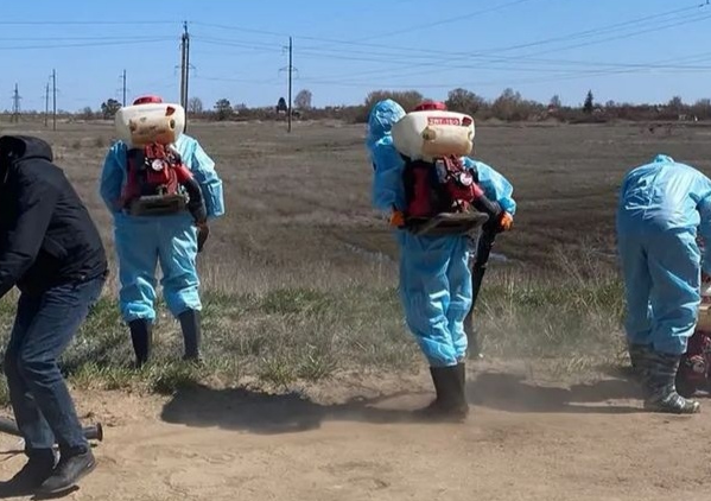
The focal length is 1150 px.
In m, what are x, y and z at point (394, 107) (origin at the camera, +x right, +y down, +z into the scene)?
(0.25, -0.91, 7.37)

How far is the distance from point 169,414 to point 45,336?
1807mm

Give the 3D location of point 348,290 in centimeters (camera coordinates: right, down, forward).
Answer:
(-7, 39, 1135)

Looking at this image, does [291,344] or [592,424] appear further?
[291,344]

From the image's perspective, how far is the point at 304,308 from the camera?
10080 mm

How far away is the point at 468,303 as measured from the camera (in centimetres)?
695

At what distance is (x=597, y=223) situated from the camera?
1845 cm

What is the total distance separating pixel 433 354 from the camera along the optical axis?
22.2ft

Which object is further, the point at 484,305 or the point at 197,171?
the point at 484,305

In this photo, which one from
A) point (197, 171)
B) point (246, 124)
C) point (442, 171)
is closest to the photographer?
point (442, 171)

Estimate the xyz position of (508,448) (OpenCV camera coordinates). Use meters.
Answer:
(0.84, 1.08, 6.49)

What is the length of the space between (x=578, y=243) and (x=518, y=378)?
29.0 ft

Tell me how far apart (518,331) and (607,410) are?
2.06m

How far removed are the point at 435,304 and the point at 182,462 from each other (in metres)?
1.74

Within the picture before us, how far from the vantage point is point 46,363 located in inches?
207

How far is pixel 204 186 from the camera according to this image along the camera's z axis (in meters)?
7.94

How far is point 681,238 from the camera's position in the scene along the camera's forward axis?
23.3ft

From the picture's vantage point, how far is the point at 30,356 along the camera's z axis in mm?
5233

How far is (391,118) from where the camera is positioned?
732 centimetres

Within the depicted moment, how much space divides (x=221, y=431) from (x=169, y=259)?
1.63 meters

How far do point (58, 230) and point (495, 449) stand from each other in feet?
8.92

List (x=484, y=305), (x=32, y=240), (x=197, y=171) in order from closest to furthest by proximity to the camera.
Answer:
(x=32, y=240), (x=197, y=171), (x=484, y=305)

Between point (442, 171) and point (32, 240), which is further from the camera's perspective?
point (442, 171)
